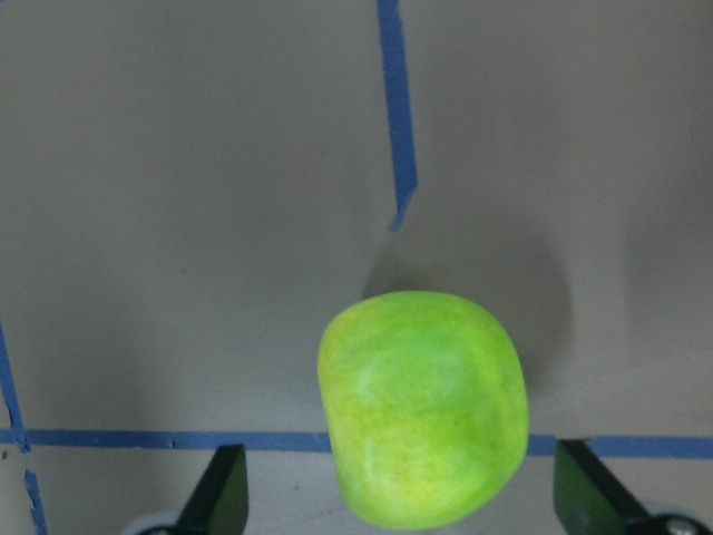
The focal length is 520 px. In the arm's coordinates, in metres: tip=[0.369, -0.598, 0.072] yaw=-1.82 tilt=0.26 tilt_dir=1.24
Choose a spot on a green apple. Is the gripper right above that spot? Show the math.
Green apple: at (421, 385)
Spot straight below the gripper: (413, 414)
Offset right in the picture ≈ 0.002 m
Offset up in the picture ≈ 0.011 m
Picture right, in the arm's axes = (cos(yaw), sin(yaw)) = (cos(-1.82), sin(-1.82)) = (-0.247, -0.969)
Picture up, in the arm's axes = (-sin(yaw), cos(yaw)) = (0.969, -0.247)
Move = offset right × picture right + offset up × picture up = 0.002 × (-0.247, -0.969) + 0.011 × (0.969, -0.247) = (0.010, -0.005) m
New position = tip + move = (0.369, -0.598) + (0.010, -0.005) = (0.379, -0.603) m
Distance to move = √(0.010² + (-0.005)²) = 0.011 m
Lined up (within 0.02 m)? 0.011 < 0.02, so yes
